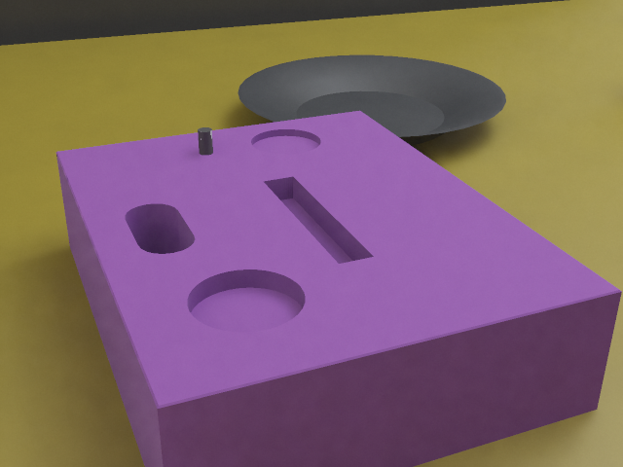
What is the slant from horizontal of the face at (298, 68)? Around 24°.
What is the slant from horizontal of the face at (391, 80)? Around 25°.
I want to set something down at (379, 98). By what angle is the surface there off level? Around 0°.
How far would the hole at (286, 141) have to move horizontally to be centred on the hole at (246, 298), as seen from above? Around 5.2 inches.
